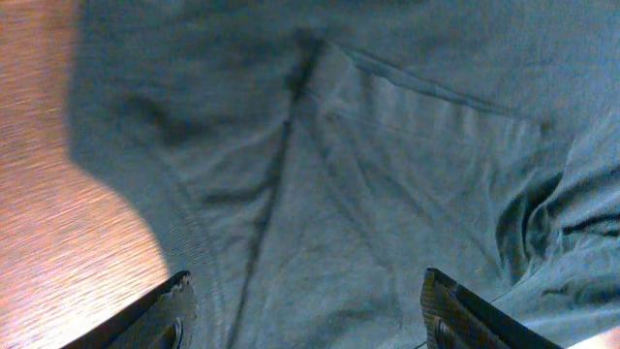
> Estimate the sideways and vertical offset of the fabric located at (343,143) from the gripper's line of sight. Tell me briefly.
Approximately 1.7 cm to the right and 1.3 cm up.
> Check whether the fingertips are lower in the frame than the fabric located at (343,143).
Yes.
